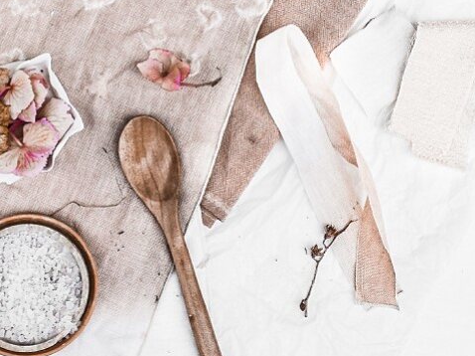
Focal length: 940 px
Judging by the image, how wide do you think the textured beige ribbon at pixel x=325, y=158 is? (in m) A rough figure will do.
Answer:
0.04 m
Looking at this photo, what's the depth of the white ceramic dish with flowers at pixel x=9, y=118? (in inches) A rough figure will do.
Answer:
24 in
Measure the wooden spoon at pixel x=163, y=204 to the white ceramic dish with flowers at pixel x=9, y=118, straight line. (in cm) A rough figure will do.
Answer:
12 cm
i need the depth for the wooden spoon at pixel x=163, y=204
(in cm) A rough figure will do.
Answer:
62 cm
